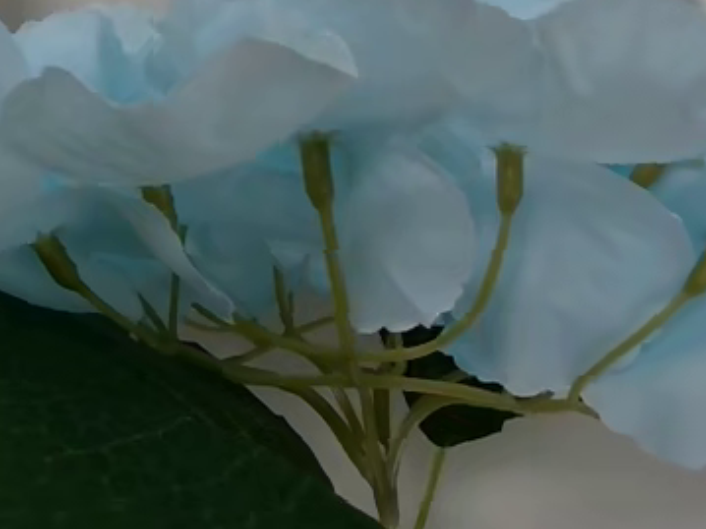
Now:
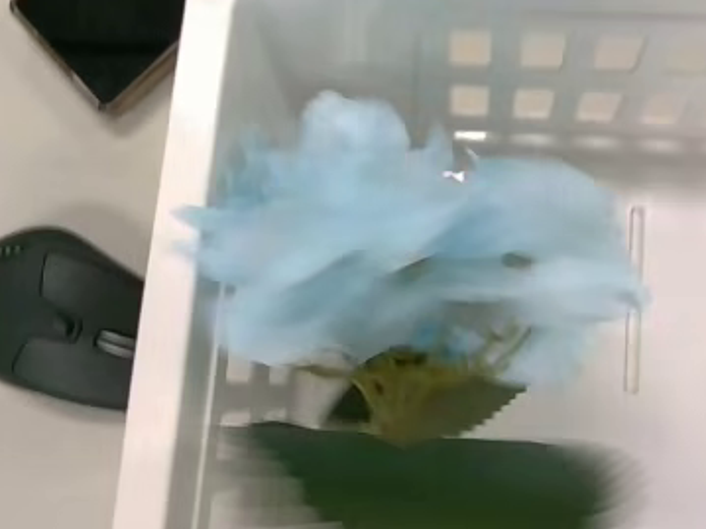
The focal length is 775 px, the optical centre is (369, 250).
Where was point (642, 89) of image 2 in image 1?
out of view
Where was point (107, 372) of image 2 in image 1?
out of view
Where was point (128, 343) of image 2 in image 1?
out of view
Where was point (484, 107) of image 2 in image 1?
out of view
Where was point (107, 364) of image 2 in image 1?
out of view
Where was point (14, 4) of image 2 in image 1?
out of view
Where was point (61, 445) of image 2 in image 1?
out of view
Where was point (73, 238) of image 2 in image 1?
out of view
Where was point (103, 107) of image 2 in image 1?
out of view
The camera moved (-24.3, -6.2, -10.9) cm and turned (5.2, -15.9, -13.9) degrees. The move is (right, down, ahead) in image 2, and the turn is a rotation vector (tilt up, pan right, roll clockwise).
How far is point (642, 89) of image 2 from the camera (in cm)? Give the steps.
Same point in image 1: out of view, so can't triangulate
Depth ≈ 28.2 cm
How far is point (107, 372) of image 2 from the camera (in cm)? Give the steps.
Same point in image 1: out of view, so can't triangulate
Depth ≈ 31.5 cm
